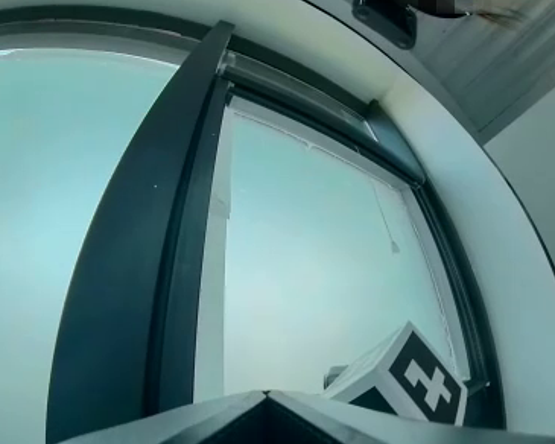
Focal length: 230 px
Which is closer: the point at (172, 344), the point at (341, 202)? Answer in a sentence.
That would be the point at (172, 344).

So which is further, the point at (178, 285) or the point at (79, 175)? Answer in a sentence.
My answer is the point at (79, 175).

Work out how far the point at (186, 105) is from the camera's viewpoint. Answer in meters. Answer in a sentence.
It's roughly 0.367 m from the lens.

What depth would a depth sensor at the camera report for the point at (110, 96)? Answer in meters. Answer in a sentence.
I'd say 0.448 m.

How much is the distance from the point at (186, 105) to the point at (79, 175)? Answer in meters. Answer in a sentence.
It's about 0.205 m.

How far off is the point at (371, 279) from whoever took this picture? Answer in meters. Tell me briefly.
Roughly 0.523 m from the viewpoint.

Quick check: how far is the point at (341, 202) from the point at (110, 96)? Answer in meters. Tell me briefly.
roughly 0.631 m

